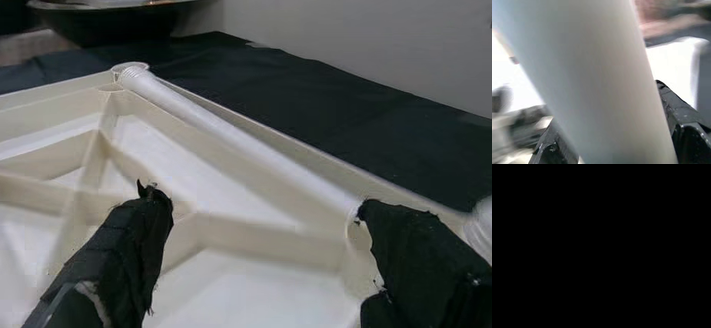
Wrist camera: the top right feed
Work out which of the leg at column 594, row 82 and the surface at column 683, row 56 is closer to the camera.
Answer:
leg at column 594, row 82
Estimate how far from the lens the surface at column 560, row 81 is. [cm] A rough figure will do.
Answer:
5
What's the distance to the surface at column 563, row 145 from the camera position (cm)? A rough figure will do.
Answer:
6
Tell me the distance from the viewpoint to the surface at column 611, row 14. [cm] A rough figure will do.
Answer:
4
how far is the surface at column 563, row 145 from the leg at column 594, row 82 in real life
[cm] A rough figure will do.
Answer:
4
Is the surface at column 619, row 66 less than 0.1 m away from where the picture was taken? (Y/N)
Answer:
Y
